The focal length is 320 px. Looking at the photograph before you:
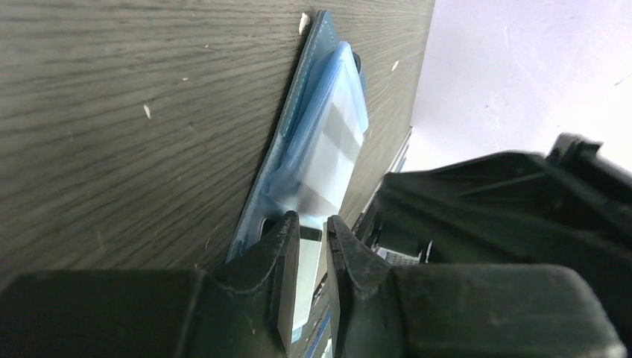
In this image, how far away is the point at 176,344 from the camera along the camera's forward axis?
0.100 ft

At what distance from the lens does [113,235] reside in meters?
0.072

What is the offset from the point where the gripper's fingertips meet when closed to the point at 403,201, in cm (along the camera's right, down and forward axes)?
(4.8, -0.8, 1.7)

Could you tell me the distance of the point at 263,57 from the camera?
0.110 metres

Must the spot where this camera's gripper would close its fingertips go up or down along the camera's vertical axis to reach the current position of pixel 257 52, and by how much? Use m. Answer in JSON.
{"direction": "up", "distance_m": 0.060}

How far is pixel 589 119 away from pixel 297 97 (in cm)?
62.1

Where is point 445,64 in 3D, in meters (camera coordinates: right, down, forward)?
(0.236, -0.213, 0.584)

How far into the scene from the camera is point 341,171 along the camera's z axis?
18.3 cm

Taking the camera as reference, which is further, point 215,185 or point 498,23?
point 498,23

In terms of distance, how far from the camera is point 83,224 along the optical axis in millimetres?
65

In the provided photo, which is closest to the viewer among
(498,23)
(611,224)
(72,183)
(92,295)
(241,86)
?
(92,295)

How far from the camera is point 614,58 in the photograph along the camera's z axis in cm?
49.0

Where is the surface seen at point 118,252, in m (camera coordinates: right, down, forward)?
(-0.046, 0.017, 0.074)

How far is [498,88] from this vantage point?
569 mm

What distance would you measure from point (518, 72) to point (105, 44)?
64.2 centimetres

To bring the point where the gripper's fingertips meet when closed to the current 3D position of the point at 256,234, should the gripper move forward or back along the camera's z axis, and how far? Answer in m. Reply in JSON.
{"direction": "back", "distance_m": 0.021}

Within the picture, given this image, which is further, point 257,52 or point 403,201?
point 403,201

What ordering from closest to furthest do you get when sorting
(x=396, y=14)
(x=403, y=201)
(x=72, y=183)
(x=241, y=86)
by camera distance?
(x=72, y=183)
(x=241, y=86)
(x=403, y=201)
(x=396, y=14)

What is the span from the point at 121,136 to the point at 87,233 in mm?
21

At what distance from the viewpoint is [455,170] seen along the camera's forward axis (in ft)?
0.577

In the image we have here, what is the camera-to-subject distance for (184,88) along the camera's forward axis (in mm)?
81

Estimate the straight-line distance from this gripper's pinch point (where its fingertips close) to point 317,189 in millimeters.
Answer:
15

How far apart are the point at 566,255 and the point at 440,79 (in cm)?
54.1

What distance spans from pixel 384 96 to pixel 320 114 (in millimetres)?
210

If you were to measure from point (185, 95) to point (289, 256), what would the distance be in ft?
0.185

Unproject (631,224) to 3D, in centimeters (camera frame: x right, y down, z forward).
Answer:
(12.0, 1.6, 12.1)
